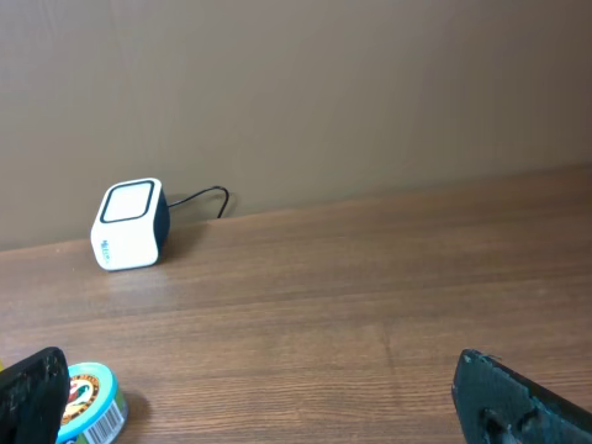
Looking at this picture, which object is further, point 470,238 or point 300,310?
point 470,238

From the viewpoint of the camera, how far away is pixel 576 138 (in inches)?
23.95

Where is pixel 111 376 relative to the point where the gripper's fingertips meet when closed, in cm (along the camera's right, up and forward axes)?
(-13.8, -8.9, 21.1)

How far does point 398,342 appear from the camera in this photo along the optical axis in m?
0.350

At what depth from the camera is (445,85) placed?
1.873 feet

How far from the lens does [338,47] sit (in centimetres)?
54.5

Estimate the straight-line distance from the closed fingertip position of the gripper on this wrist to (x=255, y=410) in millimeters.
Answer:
237

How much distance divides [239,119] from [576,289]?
0.444m

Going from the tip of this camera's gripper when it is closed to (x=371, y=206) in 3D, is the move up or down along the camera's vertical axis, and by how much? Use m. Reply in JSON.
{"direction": "up", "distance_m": 0.057}

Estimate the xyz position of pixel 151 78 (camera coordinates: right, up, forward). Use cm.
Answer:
(-20.7, 20.5, 55.3)

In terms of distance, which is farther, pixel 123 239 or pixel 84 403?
pixel 123 239

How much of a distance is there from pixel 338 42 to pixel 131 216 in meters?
0.364

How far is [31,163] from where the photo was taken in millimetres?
600

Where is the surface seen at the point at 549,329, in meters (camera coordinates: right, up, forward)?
(0.205, -0.088, 0.341)

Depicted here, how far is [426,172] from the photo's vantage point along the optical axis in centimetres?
62.5

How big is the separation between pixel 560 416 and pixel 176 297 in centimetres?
42.9

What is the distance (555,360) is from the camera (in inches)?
12.33

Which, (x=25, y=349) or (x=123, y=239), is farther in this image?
(x=123, y=239)

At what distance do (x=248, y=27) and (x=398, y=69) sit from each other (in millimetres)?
213

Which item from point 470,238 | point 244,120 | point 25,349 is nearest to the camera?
point 25,349

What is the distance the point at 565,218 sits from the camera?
0.490m

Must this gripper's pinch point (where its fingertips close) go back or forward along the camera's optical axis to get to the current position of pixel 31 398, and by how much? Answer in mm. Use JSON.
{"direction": "back", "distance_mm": 19}

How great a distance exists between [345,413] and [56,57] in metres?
0.582

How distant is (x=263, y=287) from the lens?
44.7 centimetres

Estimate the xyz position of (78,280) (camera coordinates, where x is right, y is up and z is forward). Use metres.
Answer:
(-0.297, -0.080, 0.520)

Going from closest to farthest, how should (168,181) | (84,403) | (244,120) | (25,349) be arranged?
(84,403) < (25,349) < (244,120) < (168,181)

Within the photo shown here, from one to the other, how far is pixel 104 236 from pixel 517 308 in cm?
47.1
